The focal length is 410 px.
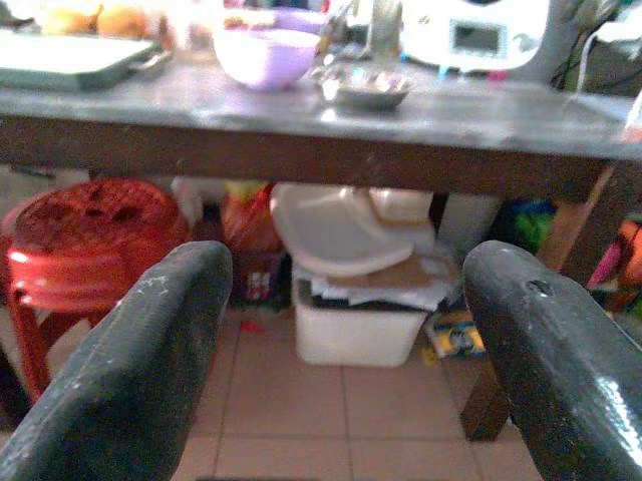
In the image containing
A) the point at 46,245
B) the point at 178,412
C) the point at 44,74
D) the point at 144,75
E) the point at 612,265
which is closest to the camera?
the point at 178,412

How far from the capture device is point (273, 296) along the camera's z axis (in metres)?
1.186

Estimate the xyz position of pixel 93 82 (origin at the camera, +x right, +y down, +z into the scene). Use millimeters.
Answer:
(-263, -178, 464)

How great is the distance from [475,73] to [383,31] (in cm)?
30.0

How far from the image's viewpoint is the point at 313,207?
108.0 cm

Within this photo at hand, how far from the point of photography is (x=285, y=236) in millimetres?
968

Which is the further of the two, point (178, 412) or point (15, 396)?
point (15, 396)

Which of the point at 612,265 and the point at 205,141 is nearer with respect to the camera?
the point at 205,141

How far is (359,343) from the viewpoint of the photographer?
0.999 meters

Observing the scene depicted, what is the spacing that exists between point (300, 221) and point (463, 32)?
54.5cm

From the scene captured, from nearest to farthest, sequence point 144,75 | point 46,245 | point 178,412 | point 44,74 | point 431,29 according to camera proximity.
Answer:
point 178,412 < point 44,74 < point 144,75 < point 46,245 < point 431,29

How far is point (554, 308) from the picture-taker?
67mm

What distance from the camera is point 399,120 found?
1.554ft

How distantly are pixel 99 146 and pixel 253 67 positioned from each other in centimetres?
19.9

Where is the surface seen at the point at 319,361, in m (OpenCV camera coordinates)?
(-0.007, 0.321, 1.043)

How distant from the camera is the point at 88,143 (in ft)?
1.421

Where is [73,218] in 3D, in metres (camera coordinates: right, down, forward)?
(-0.423, -0.030, 0.686)

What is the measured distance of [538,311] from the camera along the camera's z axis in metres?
0.068

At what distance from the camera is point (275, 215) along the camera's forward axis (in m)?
1.027

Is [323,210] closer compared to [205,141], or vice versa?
[205,141]

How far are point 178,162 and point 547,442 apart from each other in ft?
1.490

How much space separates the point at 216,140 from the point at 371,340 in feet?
2.295

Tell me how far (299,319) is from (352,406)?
0.802 ft
